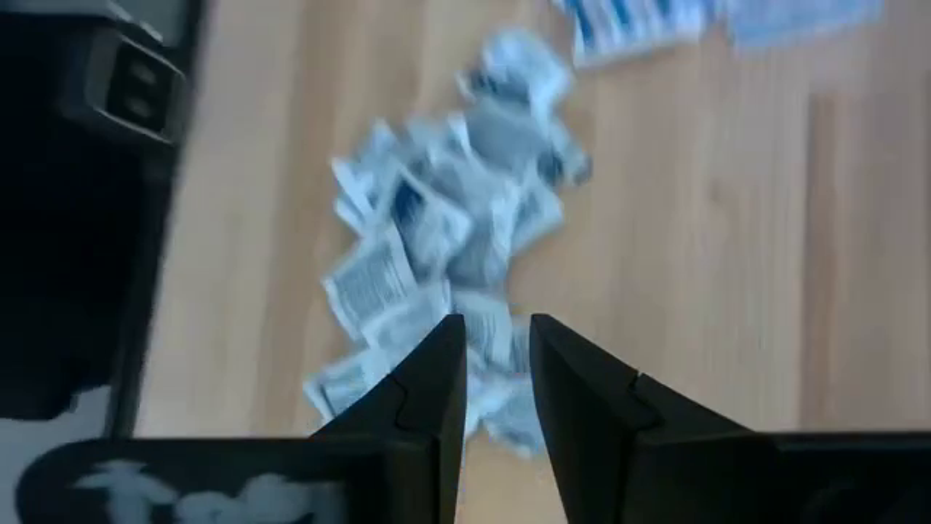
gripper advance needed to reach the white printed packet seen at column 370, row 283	111 mm
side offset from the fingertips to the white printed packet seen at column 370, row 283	55 mm to the left
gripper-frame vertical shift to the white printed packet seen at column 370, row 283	33 mm down
